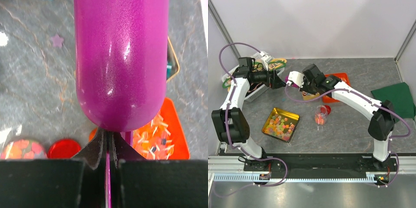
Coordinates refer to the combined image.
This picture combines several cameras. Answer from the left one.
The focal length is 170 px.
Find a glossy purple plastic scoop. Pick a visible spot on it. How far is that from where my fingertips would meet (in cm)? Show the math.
Where the fingertips would meet: pixel (108, 128), depth ≈ 14.9 cm
Glossy purple plastic scoop: pixel (120, 65), depth ≈ 8.4 cm
Forward = object depth - fingertip depth = 8.4 - 14.9 = -6.5 cm
Right of the fingertips ≈ 0.7 cm
Down from the fingertips ≈ -4.0 cm
Distance = √(forward² + right² + down²) = √((-6.5)² + 0.7² + (-4.0)²) = 7.7 cm
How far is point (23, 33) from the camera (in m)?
0.269
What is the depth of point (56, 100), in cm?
30.7
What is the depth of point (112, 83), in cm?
8.6
